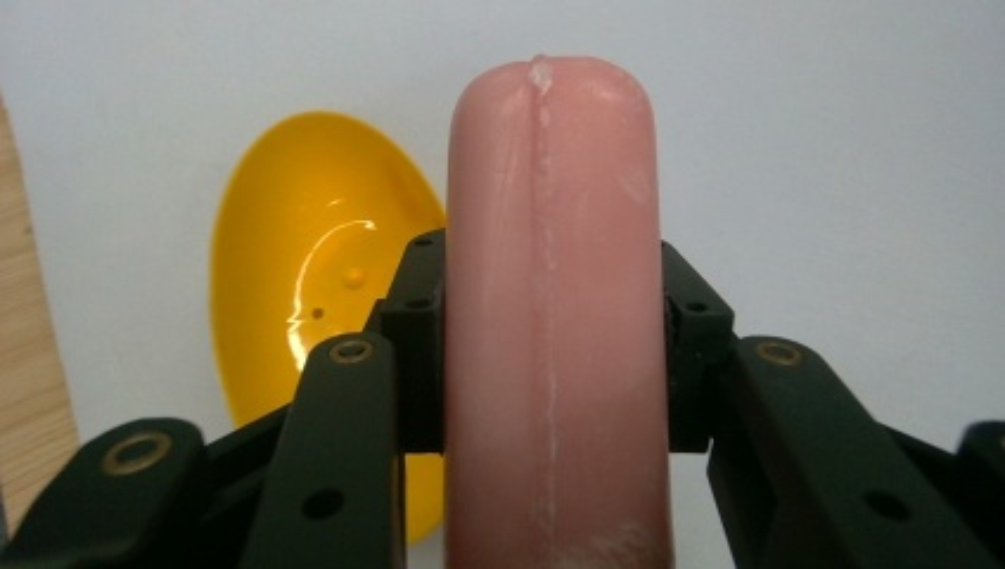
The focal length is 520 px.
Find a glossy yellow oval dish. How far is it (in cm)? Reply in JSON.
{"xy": [330, 200], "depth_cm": 17.2}
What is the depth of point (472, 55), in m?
0.236
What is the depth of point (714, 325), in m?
0.076
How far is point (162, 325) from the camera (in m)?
0.193
